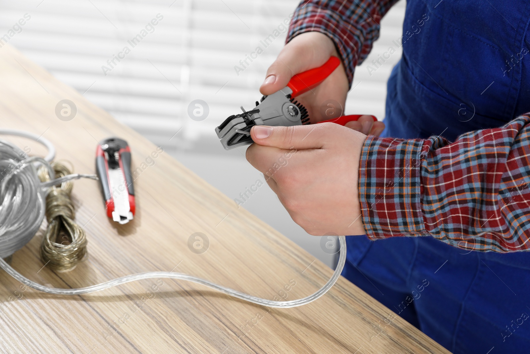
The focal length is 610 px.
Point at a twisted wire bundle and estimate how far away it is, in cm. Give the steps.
Pixel: (61, 224)
Edges: (55, 161), (65, 270)
Size in pixels = sqrt((65 - 55)^2 + (270 - 161)^2) = 109 px
Actual size ≈ 12.0 cm
Depth = focal length * actual size / size in pixels = 610 * 12.0 / 109 = 67.2 cm
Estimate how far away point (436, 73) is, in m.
0.690
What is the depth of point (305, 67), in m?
0.742
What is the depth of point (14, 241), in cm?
62.0
